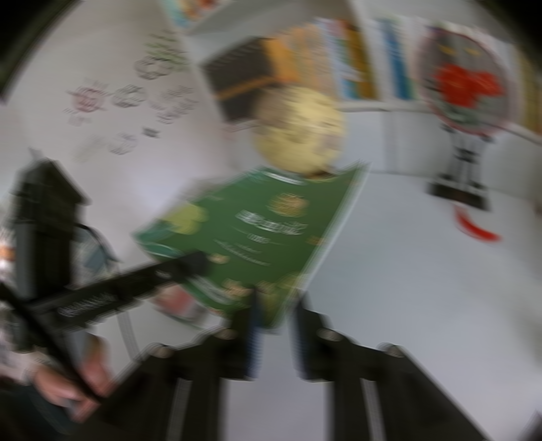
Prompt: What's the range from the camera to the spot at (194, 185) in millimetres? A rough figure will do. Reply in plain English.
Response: In camera coordinates, the spot at (194, 185) has a depth of 819 millimetres.

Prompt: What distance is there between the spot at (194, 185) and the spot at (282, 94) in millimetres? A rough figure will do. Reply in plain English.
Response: The real-world distance between the spot at (194, 185) and the spot at (282, 94) is approximately 615 millimetres.

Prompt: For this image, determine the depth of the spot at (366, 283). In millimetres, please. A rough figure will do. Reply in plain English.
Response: From where the picture was taken, the spot at (366, 283) is about 295 millimetres away.

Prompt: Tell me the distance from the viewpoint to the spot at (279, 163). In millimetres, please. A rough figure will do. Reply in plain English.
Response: Measured from the camera, the spot at (279, 163) is 389 millimetres away.

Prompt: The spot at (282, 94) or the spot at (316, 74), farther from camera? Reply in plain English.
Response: Of the spot at (282, 94) and the spot at (316, 74), the camera is farther from the spot at (316, 74).

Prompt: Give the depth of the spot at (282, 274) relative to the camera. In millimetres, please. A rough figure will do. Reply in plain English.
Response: The depth of the spot at (282, 274) is 136 millimetres.

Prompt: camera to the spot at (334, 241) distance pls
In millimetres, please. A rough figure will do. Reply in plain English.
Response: The camera sees the spot at (334, 241) at a depth of 374 millimetres.

